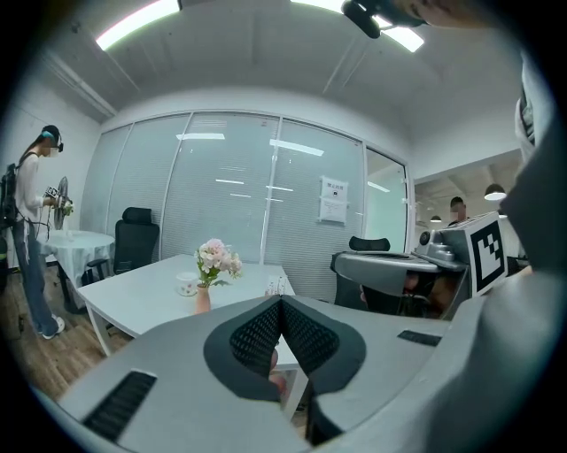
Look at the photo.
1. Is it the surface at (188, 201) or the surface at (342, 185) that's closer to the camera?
surface at (188, 201)
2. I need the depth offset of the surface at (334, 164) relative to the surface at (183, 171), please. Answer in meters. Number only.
0.25
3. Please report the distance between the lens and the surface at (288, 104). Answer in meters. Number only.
1.34
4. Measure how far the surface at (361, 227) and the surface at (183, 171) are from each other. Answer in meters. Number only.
2.09
